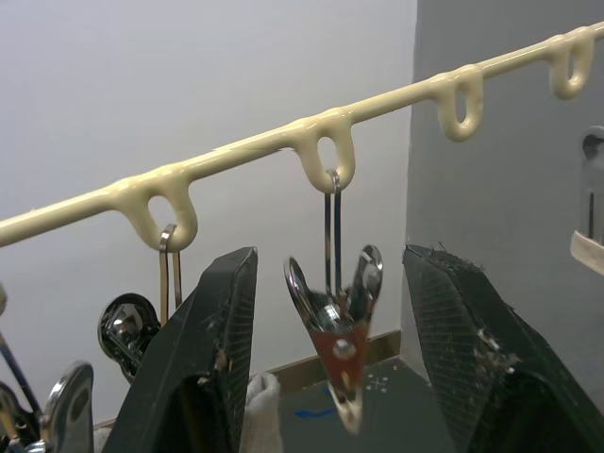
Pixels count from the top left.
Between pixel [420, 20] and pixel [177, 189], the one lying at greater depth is pixel [420, 20].
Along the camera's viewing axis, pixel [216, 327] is 6.6 centimeters out.
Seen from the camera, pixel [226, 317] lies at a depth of 6.8 centimeters.
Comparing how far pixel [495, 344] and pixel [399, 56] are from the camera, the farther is pixel [399, 56].
